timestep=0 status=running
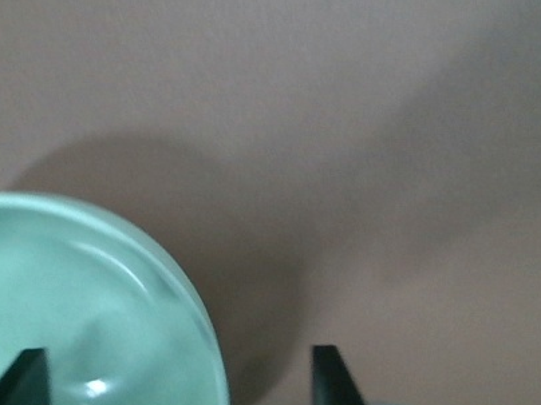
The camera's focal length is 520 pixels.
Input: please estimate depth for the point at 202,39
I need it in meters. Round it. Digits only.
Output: 0.19
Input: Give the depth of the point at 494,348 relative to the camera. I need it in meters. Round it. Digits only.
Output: 0.22
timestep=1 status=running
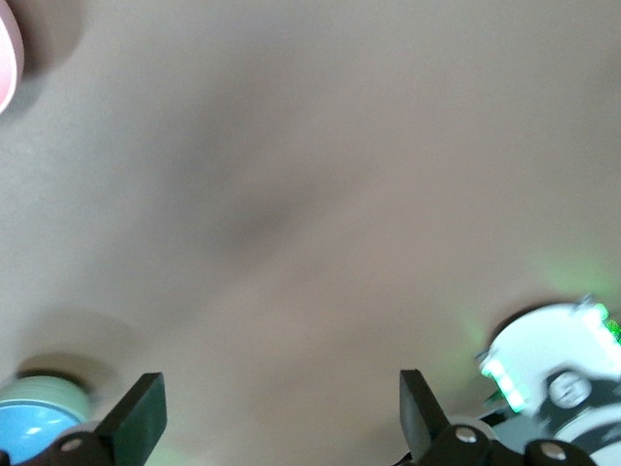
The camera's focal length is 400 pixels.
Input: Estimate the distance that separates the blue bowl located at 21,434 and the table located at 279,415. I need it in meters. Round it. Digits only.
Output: 0.37
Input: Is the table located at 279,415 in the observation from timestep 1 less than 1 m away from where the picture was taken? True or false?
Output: True.
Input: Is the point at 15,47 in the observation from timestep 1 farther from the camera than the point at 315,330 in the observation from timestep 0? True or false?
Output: True.
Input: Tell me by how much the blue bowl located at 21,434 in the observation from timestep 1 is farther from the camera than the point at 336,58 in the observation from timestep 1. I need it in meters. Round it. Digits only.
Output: 0.21
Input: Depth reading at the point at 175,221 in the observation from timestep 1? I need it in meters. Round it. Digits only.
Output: 0.42
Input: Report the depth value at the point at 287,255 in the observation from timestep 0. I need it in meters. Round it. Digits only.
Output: 0.21
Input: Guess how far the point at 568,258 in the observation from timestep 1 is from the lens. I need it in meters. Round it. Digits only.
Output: 0.51
